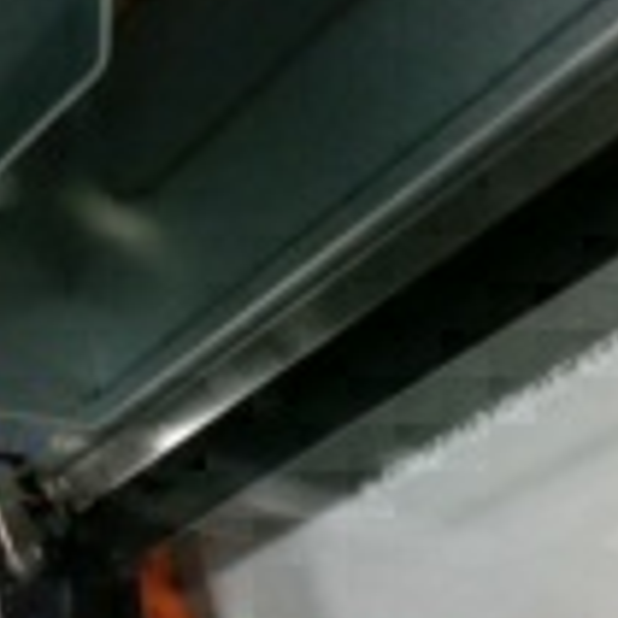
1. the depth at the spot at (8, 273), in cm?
Approx. 20.4 centimeters.
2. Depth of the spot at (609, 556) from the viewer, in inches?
Approx. 6.2 inches.
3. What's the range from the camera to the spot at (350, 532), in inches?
Approx. 7.5 inches.
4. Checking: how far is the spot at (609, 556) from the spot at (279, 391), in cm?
Approx. 7.0 centimeters.
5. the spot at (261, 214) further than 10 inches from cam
Nope.
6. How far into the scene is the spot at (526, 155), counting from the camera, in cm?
Approx. 15.3 centimeters.
